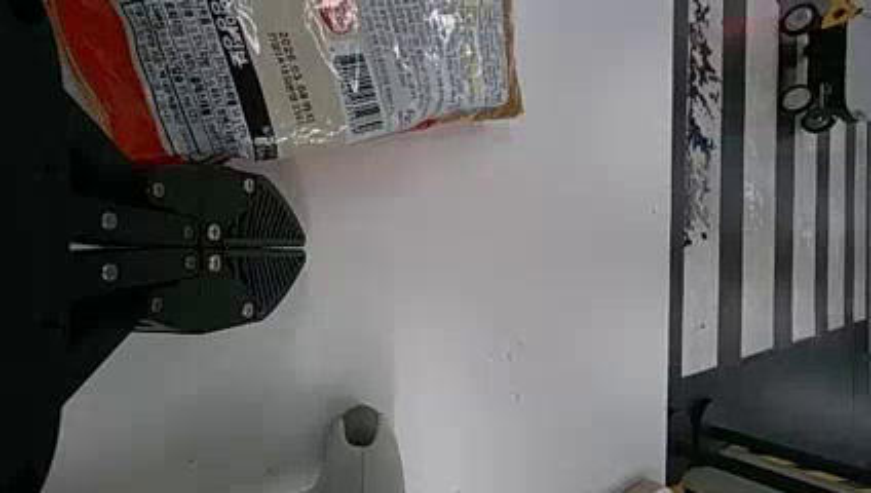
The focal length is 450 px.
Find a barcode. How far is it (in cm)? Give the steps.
Position in the image: (364, 109)
Endpoints: (350, 55), (369, 132)
Size in the image = sqrt((369 - 350)^2 + (132 - 55)^2) = 79 px
Actual size: about 3.2 cm
Depth = focal length * actual size / size in the image = 450 * 3.2 / 79 = 18.2 cm
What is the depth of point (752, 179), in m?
2.628
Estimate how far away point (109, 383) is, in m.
0.167
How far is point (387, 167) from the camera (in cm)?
24.3
